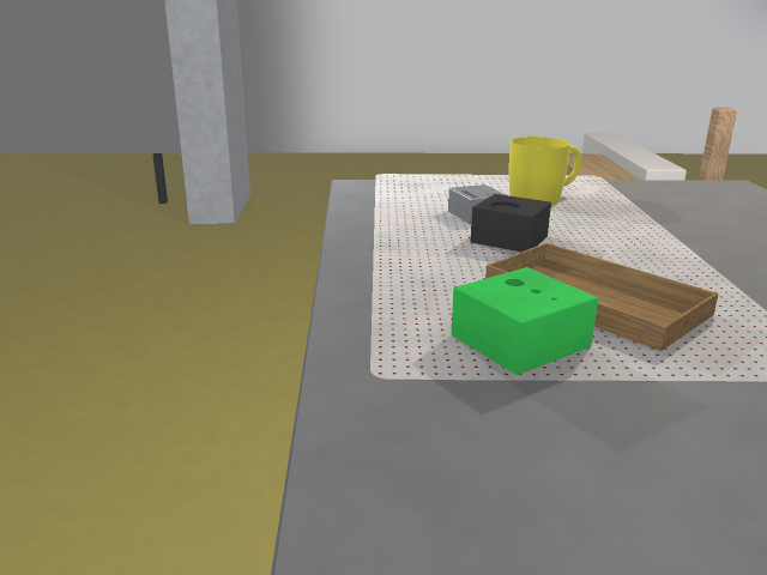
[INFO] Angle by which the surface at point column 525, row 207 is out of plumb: 89°
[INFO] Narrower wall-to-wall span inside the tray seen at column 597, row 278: 9.6cm
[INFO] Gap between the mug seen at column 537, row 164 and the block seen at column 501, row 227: 10.9cm
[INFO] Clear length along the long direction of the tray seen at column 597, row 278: 17.6cm
